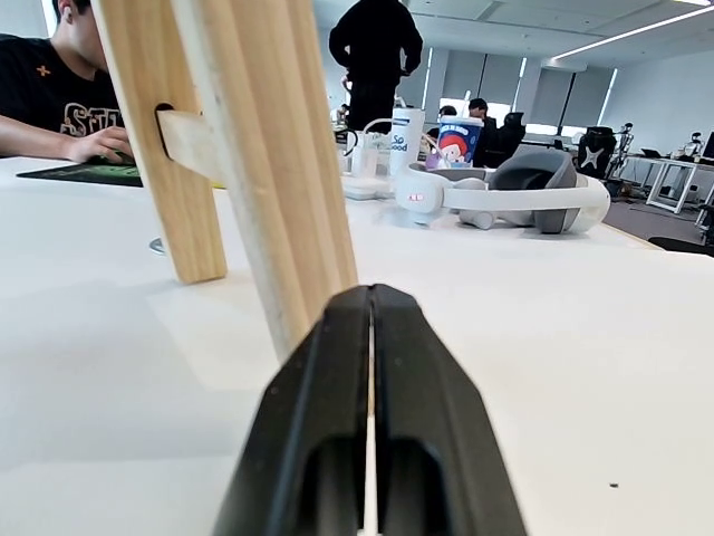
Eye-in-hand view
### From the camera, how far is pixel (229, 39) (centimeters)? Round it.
9

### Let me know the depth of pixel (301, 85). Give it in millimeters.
105

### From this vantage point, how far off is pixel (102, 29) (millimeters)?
171

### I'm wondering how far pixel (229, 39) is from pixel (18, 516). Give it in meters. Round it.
0.16

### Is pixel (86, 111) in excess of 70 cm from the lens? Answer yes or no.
yes

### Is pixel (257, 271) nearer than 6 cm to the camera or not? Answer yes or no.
no

